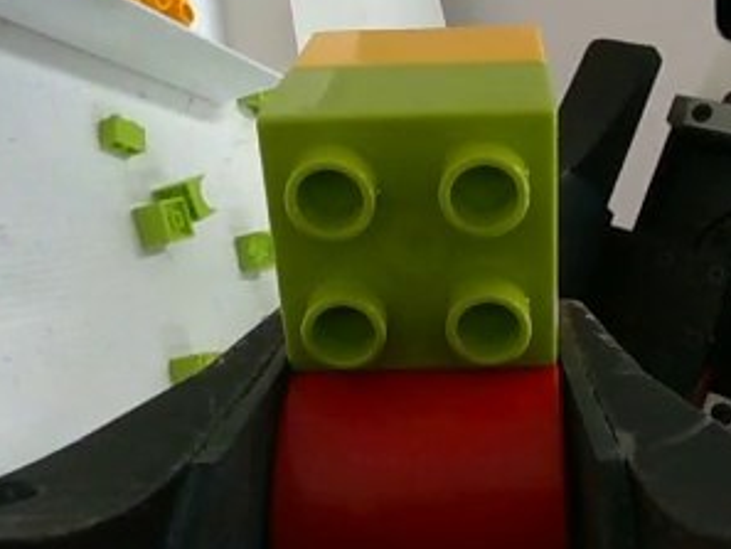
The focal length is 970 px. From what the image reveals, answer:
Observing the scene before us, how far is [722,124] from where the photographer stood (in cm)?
25.9

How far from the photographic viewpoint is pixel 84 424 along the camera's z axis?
32.0cm

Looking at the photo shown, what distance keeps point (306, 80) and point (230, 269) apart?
30.6 centimetres

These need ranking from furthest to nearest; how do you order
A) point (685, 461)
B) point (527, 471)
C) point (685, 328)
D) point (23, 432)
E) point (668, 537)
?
point (23, 432) → point (685, 328) → point (527, 471) → point (685, 461) → point (668, 537)

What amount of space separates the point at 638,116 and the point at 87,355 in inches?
7.53

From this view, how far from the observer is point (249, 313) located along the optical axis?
0.422 m

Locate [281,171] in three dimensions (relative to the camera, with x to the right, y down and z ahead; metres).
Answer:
(-0.009, -0.011, 0.107)

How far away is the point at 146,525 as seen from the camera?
2.70 inches

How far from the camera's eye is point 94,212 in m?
0.344

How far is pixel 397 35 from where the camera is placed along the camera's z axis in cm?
12.7

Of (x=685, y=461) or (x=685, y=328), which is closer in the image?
(x=685, y=461)

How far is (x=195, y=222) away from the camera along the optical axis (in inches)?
15.72

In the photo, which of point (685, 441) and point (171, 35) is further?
point (171, 35)

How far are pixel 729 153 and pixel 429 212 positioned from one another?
0.603ft

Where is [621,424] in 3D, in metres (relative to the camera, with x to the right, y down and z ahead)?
(0.025, 0.015, 0.092)

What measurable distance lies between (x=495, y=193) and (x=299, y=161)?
22 mm

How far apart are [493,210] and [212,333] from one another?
29.9 centimetres

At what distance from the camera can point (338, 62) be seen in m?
0.118

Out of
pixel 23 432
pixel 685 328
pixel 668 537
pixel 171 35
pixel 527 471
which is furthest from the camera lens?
pixel 171 35

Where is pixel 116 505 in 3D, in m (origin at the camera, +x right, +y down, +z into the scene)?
(-0.018, 0.017, 0.074)

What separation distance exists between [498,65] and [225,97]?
12.56 inches

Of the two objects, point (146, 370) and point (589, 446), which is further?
point (146, 370)

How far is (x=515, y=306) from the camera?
4.25 inches
